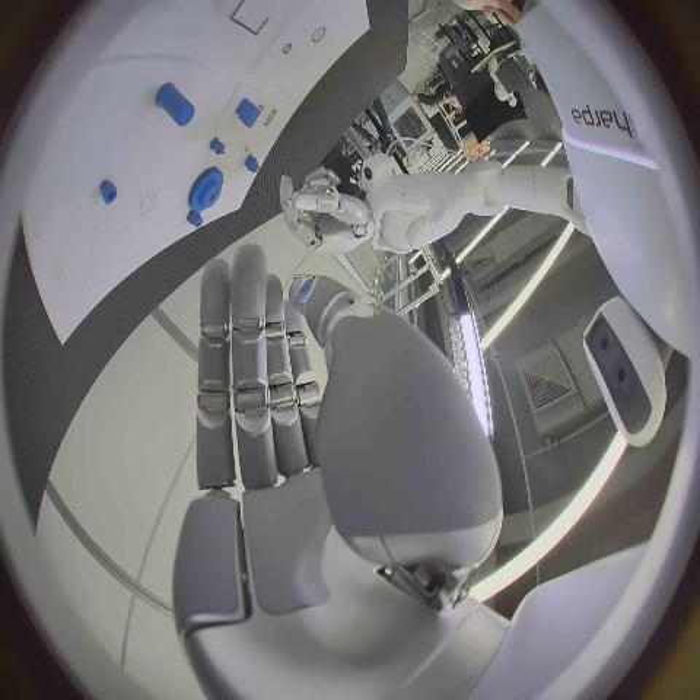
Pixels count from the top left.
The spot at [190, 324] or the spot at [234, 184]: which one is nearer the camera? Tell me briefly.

The spot at [234, 184] is nearer.

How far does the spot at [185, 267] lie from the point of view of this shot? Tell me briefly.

32.7 centimetres or so.

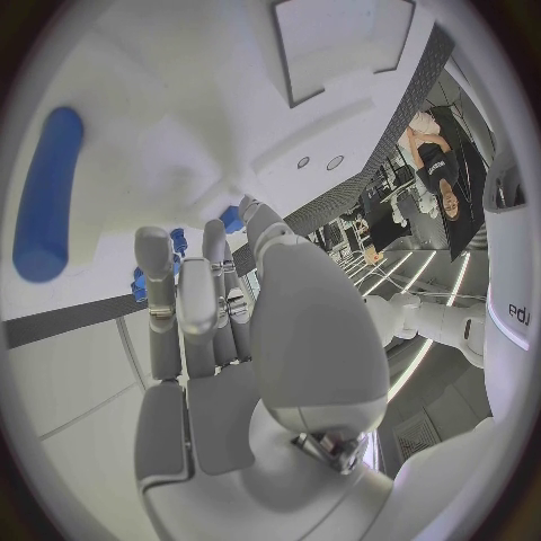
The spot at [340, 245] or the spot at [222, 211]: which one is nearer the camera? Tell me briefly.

The spot at [222, 211] is nearer.

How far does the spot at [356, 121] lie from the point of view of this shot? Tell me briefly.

9.1 centimetres or so.

